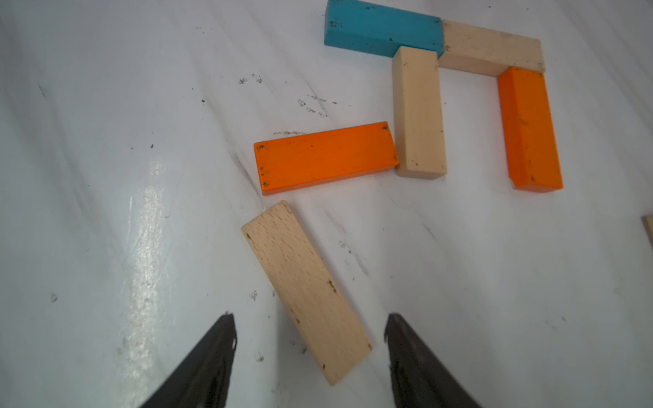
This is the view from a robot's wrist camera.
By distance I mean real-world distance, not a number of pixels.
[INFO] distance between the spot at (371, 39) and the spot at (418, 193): 4.3 in
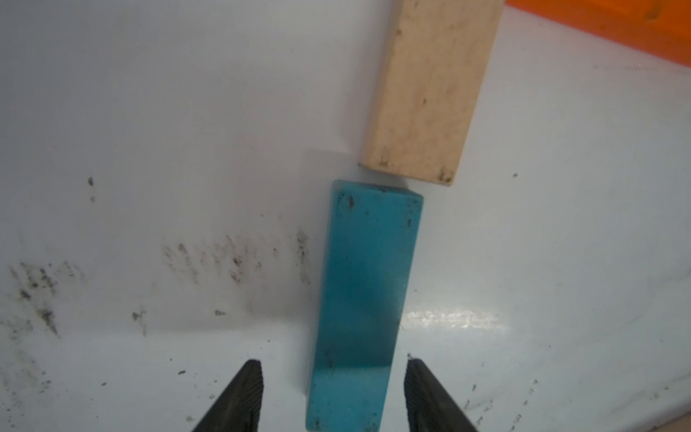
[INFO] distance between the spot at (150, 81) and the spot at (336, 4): 2.5 in
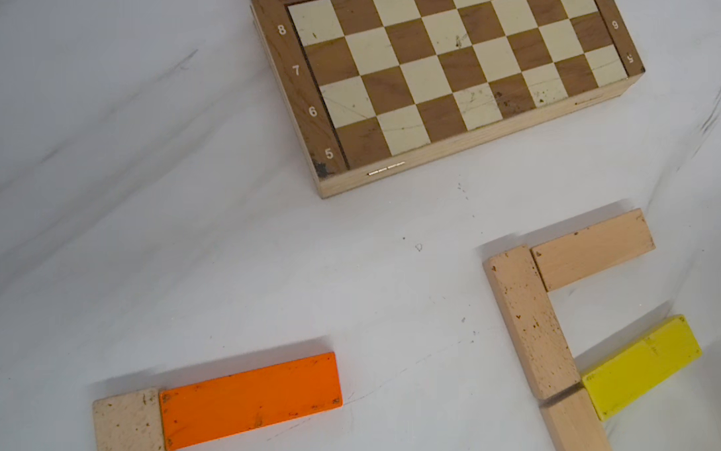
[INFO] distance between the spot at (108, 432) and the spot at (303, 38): 8.9 in
